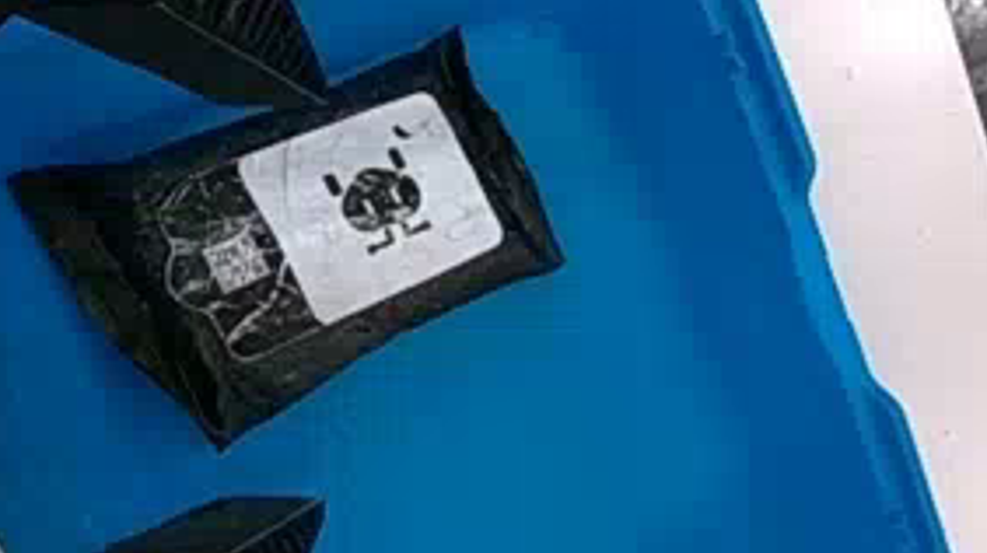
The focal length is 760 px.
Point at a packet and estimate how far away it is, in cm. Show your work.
Pixel: (288, 236)
Edges: (99, 322), (500, 121)
Apparent span = √((500 − 99)² + (322 − 121)²) = 449 px
Actual span ≈ 13.5 cm
Distance = focal length × actual span / apparent span = 760 × 13.5 / 449 = 22.9 cm
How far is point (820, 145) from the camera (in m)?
0.35
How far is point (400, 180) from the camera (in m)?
0.24
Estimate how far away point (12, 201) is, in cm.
21.0
